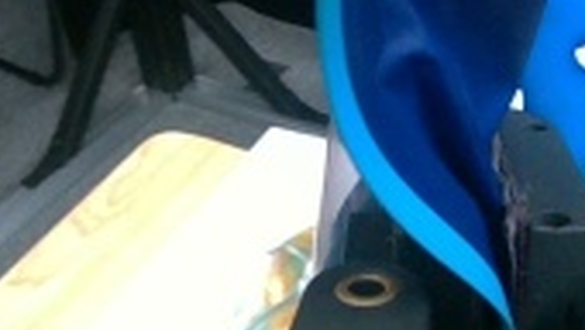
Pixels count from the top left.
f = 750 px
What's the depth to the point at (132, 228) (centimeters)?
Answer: 51.7 centimeters.
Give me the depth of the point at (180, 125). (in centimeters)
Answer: 154.9 centimeters.
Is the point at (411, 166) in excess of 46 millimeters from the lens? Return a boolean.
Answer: True
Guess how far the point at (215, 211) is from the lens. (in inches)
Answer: 19.6 inches.
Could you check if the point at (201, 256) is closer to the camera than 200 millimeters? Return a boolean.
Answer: False
